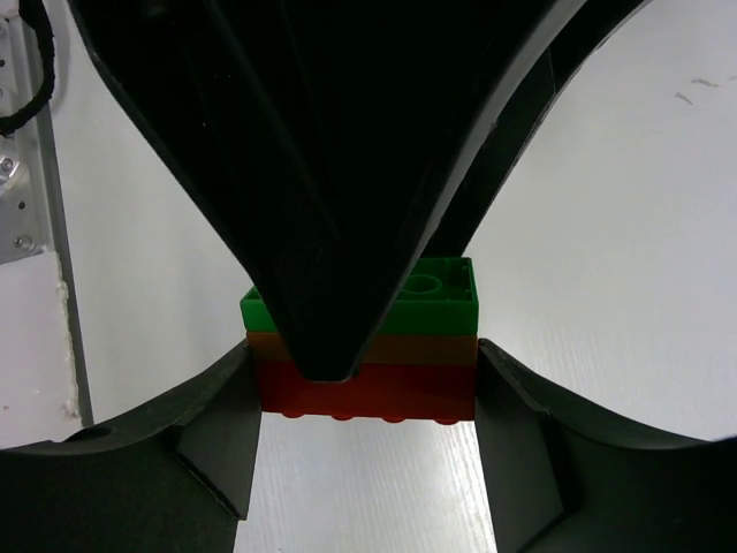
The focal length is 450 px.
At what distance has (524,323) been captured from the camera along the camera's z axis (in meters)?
0.307

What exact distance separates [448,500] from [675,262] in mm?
220

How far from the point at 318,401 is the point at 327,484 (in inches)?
8.22

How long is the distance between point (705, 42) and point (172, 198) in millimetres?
397

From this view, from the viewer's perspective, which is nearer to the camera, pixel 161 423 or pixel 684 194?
pixel 161 423

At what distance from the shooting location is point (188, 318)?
33.3 centimetres

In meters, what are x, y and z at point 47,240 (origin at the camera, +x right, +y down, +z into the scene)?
(-0.254, -0.032, 0.346)

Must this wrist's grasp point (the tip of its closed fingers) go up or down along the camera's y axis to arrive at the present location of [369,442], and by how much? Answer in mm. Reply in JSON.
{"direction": "down", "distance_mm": 89}

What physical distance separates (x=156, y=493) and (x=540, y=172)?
0.307 meters

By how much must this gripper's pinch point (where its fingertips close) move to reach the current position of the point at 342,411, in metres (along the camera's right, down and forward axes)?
(-0.007, 0.016, -0.016)

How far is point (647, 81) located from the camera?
1.024ft

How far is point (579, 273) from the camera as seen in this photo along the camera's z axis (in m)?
0.306

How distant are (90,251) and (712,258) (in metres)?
0.446

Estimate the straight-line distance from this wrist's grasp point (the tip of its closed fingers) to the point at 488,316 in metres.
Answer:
0.179

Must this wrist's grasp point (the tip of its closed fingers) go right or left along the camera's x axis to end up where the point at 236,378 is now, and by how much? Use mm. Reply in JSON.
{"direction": "left", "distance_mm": 32}

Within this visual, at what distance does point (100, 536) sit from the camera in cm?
5.9

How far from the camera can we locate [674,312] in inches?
11.71

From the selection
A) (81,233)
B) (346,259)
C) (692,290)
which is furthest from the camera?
(81,233)

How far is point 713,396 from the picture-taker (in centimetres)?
29.0

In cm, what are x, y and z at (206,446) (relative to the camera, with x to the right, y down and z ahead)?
(-3.4, 3.3, 9.0)

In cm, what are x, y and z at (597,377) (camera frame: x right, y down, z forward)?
(14.6, 6.3, 29.9)

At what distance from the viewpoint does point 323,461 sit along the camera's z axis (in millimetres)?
313

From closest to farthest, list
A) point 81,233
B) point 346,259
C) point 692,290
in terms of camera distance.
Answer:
point 346,259 → point 692,290 → point 81,233

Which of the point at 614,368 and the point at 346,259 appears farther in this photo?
the point at 614,368

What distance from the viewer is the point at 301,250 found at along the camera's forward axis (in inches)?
3.16

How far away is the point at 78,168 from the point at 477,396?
36.6 cm

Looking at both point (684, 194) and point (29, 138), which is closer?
point (684, 194)
